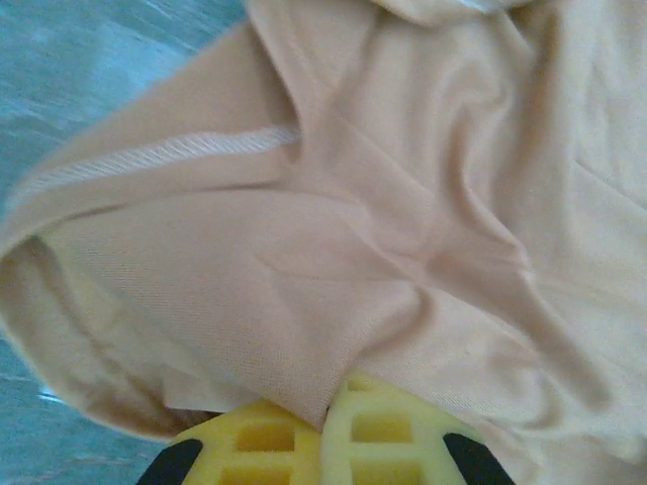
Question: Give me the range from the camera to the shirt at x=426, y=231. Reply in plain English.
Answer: It's about 13.9 centimetres away.

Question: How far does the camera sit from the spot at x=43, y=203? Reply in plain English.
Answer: About 10.4 centimetres.

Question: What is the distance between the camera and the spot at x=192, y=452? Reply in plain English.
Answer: It's about 6.2 centimetres away.

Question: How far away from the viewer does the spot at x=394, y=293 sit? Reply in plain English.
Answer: The spot at x=394, y=293 sits about 12.4 centimetres away.

